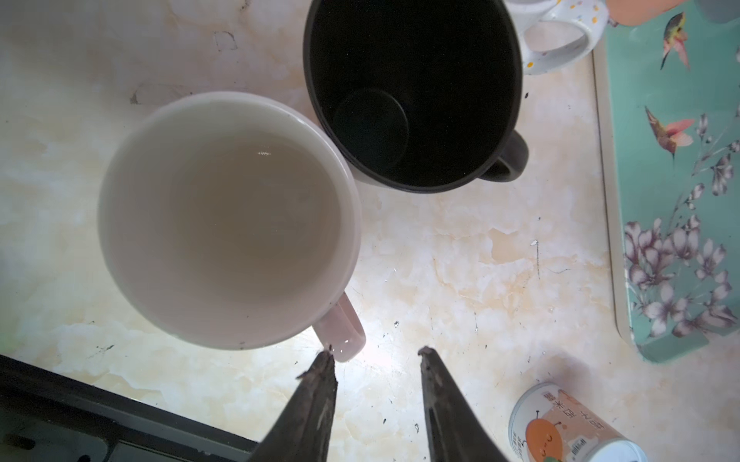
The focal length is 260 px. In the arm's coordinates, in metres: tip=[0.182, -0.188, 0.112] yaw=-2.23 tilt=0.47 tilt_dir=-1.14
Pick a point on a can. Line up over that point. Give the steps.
Can: at (556, 432)
Where the gripper would land: (339, 283)
Error right in the image ≈ 0.170 m
Error up in the image ≈ -0.116 m
Image right, in the arm's axes = (cos(yaw), sin(yaw)) = (cos(-2.23), sin(-2.23)) = (-0.612, -0.790)
Image up, in the arm's axes = (-sin(yaw), cos(yaw)) = (0.790, -0.612)
Move = error right * image right + error up * image up = 0.170 * (-0.612, -0.790) + (-0.116) * (0.790, -0.612) = (-0.196, -0.063) m
Target = tip + move = (0.182, -0.188) + (-0.196, -0.063) = (-0.014, -0.251) m
Length of the move = sqrt((-0.196)^2 + (-0.063)^2) = 0.206 m
Lined up already (within 0.02 m)? 0.206 >= 0.02, so no
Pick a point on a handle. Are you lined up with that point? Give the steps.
Handle: at (507, 169)
Where the gripper would land: (339, 283)
Error right in the image ≈ 0.076 m
Error up in the image ≈ 0.073 m
Image right, in the arm's axes = (cos(yaw), sin(yaw)) = (cos(-2.23), sin(-2.23)) = (-0.612, -0.790)
Image up, in the arm's axes = (-sin(yaw), cos(yaw)) = (0.790, -0.612)
Move = error right * image right + error up * image up = 0.076 * (-0.612, -0.790) + 0.073 * (0.790, -0.612) = (0.011, -0.105) m
Target = tip + move = (0.182, -0.188) + (0.011, -0.105) = (0.193, -0.293) m
Length of the move = sqrt(0.011^2 + (-0.105)^2) = 0.106 m
Lined up (within 0.02 m)? 0.106 >= 0.02, so no
